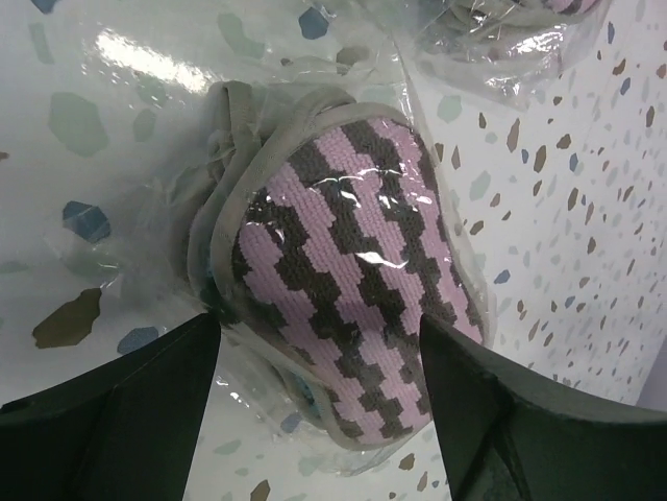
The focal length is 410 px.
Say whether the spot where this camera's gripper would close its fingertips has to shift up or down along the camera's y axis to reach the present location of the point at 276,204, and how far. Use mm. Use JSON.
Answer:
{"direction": "up", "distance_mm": 39}

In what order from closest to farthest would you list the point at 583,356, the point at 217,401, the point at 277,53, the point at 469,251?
the point at 277,53, the point at 217,401, the point at 469,251, the point at 583,356

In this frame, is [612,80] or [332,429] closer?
[332,429]

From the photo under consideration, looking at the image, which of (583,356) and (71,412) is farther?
(583,356)

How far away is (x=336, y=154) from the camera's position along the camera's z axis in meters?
0.121

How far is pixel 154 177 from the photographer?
0.144 m

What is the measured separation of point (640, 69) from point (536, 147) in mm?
147

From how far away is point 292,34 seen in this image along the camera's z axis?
0.515ft

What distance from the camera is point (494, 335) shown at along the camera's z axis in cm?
32.2

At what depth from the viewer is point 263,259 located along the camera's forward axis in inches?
4.76

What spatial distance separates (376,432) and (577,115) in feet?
0.892

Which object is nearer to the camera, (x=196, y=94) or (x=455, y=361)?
(x=455, y=361)

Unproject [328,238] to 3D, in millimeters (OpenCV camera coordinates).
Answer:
(-4, -5, 125)

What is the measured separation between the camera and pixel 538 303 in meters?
0.352

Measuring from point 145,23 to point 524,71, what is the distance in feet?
0.700

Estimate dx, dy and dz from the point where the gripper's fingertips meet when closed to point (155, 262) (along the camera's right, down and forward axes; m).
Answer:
(-0.062, -0.021, 0.006)

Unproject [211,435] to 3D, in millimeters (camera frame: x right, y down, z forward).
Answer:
(-62, 87, 193)

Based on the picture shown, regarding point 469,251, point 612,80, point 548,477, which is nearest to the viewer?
point 548,477

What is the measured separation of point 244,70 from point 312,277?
3.29 inches

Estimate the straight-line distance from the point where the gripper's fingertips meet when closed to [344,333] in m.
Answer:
0.013

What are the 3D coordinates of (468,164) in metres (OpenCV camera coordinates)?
(0.076, -0.053, 0.241)

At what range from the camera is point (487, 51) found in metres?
0.222

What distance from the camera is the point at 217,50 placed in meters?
0.143

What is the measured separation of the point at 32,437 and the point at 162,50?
4.81 inches

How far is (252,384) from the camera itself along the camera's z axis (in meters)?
0.198

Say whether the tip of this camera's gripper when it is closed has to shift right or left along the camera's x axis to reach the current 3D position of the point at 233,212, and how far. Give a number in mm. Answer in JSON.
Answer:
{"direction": "left", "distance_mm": 22}

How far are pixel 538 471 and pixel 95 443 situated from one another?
7.5 cm
